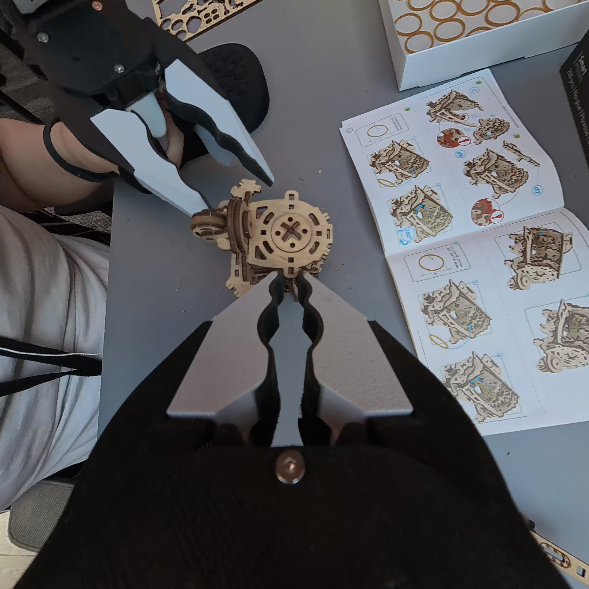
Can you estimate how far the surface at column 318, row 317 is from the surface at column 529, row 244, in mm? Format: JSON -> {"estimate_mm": 203}
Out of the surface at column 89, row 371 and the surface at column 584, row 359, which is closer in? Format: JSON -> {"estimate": "surface at column 584, row 359"}
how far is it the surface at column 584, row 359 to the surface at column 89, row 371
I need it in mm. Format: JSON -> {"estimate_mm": 458}
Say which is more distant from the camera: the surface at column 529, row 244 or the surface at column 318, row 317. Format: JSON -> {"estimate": "surface at column 529, row 244"}
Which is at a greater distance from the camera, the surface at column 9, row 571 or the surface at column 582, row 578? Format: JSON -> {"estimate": "surface at column 9, row 571"}
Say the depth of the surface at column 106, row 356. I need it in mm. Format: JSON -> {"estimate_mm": 266}
